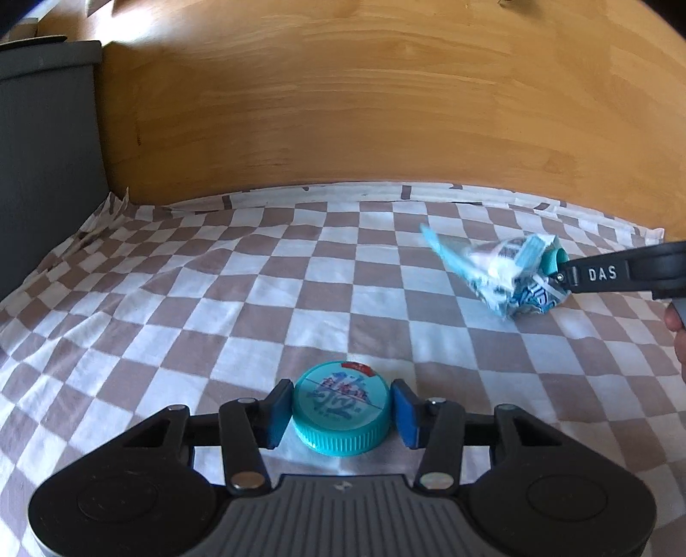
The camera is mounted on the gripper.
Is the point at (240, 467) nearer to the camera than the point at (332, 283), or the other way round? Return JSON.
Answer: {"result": "point at (240, 467)"}
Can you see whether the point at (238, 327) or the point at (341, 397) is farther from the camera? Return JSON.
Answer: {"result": "point at (238, 327)"}
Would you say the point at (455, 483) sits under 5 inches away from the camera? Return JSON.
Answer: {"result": true}
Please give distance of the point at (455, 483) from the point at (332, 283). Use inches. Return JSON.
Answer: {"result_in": 8}
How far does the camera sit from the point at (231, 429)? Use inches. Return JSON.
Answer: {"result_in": 3}
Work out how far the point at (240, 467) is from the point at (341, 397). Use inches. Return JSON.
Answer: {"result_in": 3}
